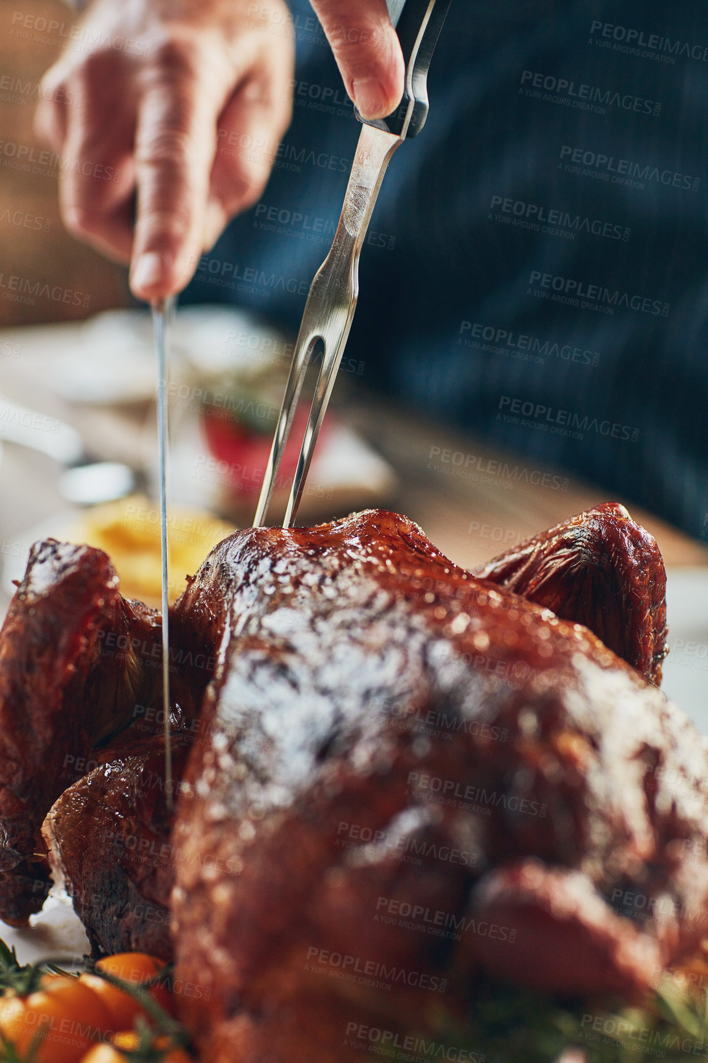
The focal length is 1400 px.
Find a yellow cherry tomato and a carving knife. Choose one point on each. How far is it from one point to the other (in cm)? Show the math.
Yellow cherry tomato: pixel (135, 975), depth ~ 43.7 cm
Carving knife: pixel (161, 399), depth ~ 43.7 cm
Offset across the image ~ 18.0 cm
Depth offset = 43.7 - 43.7 = 0.0 cm
Total distance = sqrt(offset across the image**2 + depth offset**2) = sqrt(18.0**2 + 0.0**2) = 18.0 cm
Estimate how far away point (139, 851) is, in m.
0.460
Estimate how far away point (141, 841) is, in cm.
46.1
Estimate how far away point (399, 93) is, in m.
0.497
